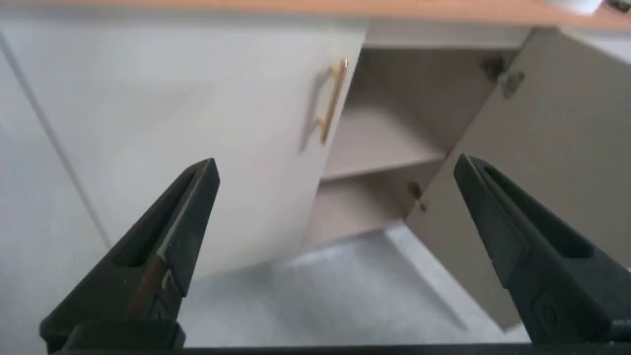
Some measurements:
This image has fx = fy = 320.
- From where this photo was taken, how far away is the surface at (172, 145)? I need it in centimetres. Number only.
= 41.9
- For this image, determine the depth of the surface at (106, 34). I need it in centimetres. Number only.
= 29.2
- Which of these is closer to the viewer: the surface at (358, 177) or the surface at (264, 53)?
= surface at (264, 53)
- Need the farther of the surface at (414, 71) and the surface at (179, 52) from the camera.
= surface at (414, 71)
- What's the spatial distance between the surface at (421, 92) and the surface at (179, 52)? I need it in centimetres. Number only.
= 65.1
- dist the surface at (172, 145) to the surface at (358, 177)? I need it in centimetres. Number only.
= 68.5
